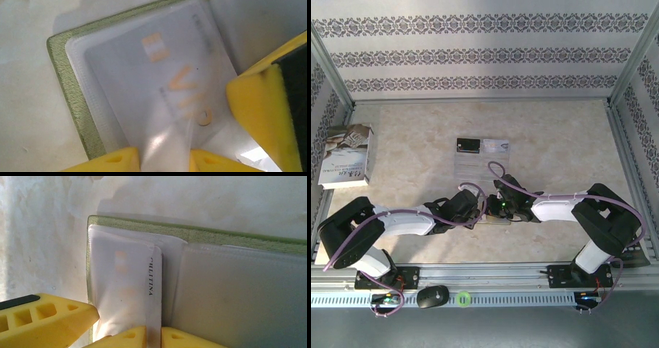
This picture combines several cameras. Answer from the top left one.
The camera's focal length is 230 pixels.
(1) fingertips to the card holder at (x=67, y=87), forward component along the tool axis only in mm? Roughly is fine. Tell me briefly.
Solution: That'd be 18 millimeters.
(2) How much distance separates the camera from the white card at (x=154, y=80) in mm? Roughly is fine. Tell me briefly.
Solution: Its depth is about 98 millimeters.
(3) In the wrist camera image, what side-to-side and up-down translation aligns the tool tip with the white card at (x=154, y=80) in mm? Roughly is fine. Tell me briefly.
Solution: Just 4 millimeters to the left and 27 millimeters up.
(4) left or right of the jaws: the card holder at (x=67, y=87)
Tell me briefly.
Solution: Left, that's it.
